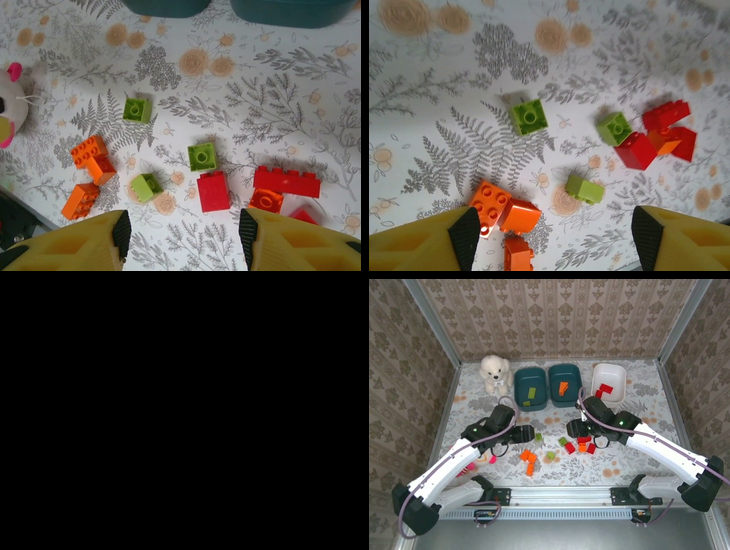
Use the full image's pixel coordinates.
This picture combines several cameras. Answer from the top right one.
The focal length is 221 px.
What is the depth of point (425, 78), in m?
0.21
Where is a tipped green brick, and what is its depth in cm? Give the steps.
Location: (584, 189)
Endpoints: (566, 182), (601, 197)
Size in pixels = sqrt((601 - 566)^2 + (197 - 182)^2) = 38 px
Actual size ≈ 4.4 cm
Depth = focal length * actual size / size in pixels = 221 * 4.4 / 38 = 25.6 cm
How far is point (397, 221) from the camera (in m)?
0.20
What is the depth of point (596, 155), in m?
0.28
